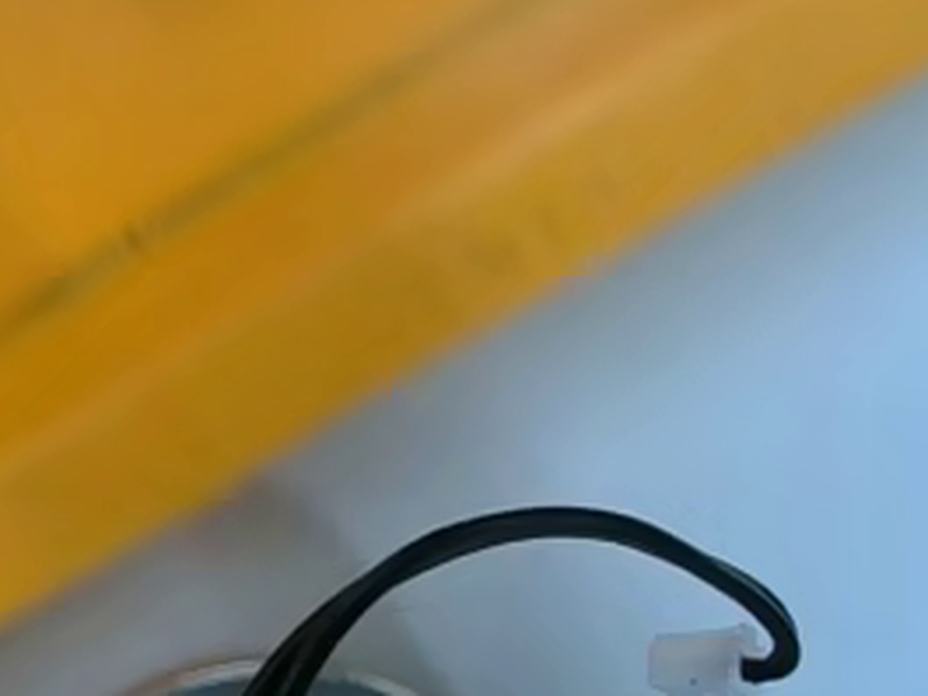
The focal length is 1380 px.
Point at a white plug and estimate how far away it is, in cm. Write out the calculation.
Location: (670, 659)
Edges: (649, 661), (740, 661)
Size in pixels = 740 − 649 = 91 px
Actual size ≈ 1.5 cm
Depth = focal length × actual size / size in pixels = 1380 × 1.5 / 91 = 22.7 cm
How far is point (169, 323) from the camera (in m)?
0.157
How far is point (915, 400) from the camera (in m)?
0.217
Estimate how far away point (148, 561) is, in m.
0.223
